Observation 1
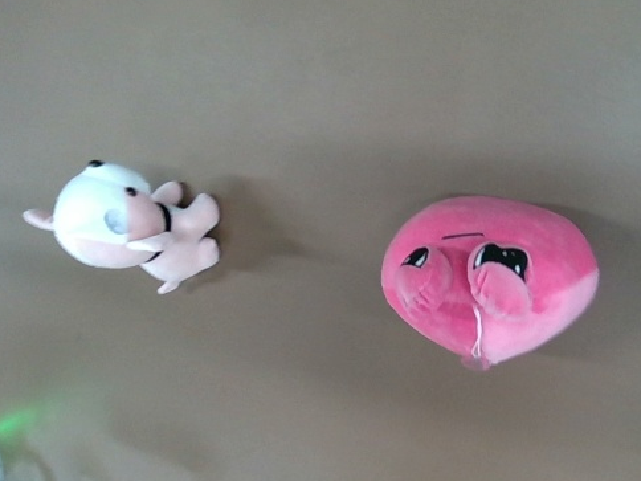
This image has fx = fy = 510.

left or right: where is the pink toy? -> Right.
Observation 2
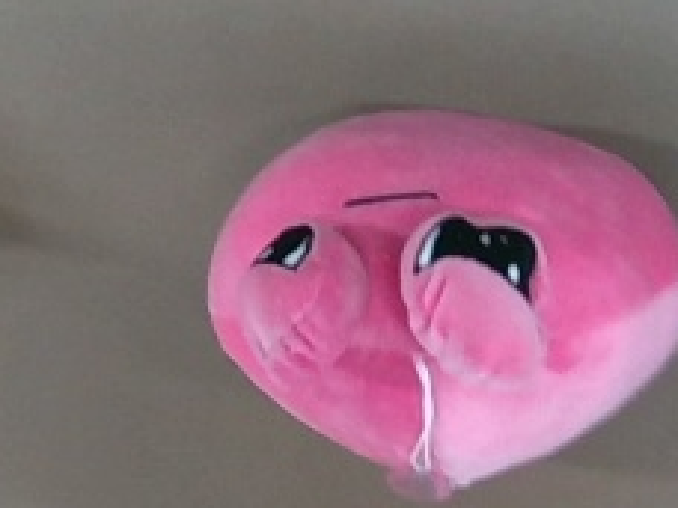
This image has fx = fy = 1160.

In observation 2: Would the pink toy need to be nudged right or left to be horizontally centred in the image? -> Left.
